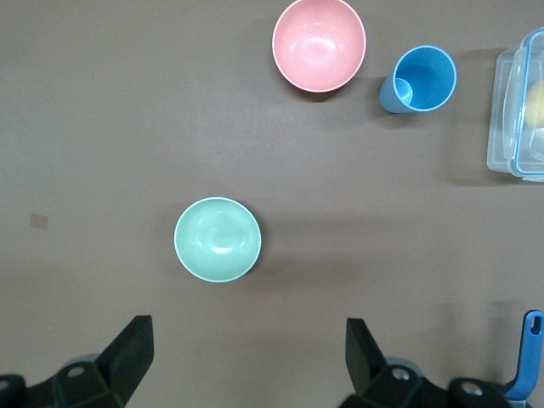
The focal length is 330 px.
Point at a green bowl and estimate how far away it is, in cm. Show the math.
Position in the image: (218, 233)
Edge pixels: (174, 239), (260, 239)
Apparent span = 260 - 174 = 86 px
True span: about 13.5 cm
Distance = focal length * true span / apparent span = 330 * 13.5 / 86 = 51.8 cm
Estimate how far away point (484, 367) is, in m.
0.588
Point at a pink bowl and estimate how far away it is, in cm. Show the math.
Position in the image: (320, 37)
Edge pixels: (272, 46), (365, 46)
Apparent span = 365 - 272 = 93 px
True span: about 13.6 cm
Distance = focal length * true span / apparent span = 330 * 13.6 / 93 = 48.3 cm
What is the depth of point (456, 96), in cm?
52.9
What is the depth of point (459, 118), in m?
0.533
